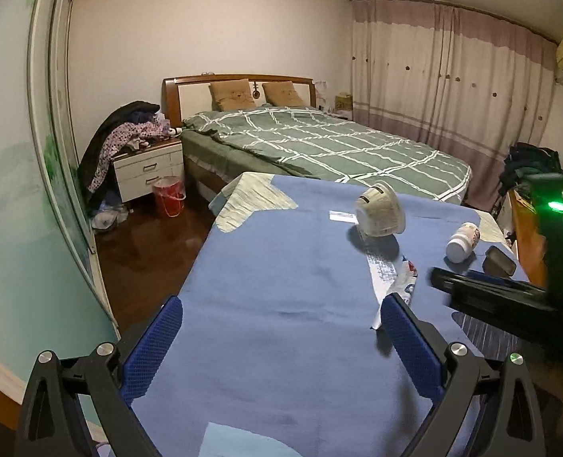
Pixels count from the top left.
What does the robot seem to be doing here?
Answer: It seems to be handling small items on a blue-covered table with its grippers.
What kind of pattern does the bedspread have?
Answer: It has pale crisscrossing lines on a green background.
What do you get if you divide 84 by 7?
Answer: Dividing 84 by 7 gives 12.
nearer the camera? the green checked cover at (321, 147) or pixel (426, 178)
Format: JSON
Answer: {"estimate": "pixel (426, 178)"}
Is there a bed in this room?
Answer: Yes, there is a bed with a wooden headboard at the back of the room.
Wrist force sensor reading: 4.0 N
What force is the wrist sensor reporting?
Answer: 4.0 N
